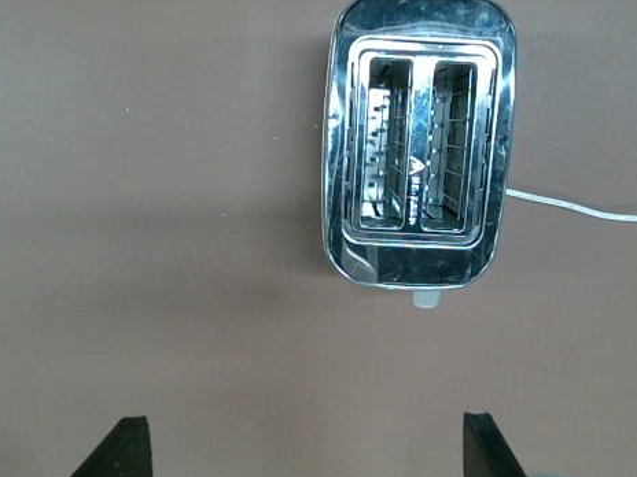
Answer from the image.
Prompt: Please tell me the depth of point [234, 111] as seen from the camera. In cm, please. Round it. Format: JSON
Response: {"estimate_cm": 61}

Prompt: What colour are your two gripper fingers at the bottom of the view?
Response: Black

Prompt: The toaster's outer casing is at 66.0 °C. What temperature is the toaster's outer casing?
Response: 66.0 °C

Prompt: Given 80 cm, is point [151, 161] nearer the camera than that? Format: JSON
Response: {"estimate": true}

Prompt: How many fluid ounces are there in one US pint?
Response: 16 fluid ounces

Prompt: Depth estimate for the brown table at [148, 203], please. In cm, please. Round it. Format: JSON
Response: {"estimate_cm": 63}

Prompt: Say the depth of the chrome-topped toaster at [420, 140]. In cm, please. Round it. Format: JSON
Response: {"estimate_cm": 43}

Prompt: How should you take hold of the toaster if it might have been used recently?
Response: Let it cool, then grip its sides

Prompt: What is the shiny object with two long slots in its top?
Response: It is a two-slot toaster.

